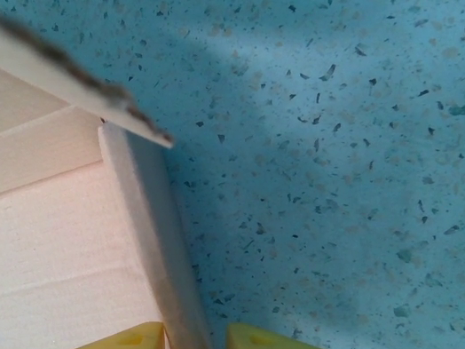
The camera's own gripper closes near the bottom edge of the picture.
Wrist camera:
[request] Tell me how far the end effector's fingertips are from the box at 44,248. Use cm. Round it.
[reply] 6 cm
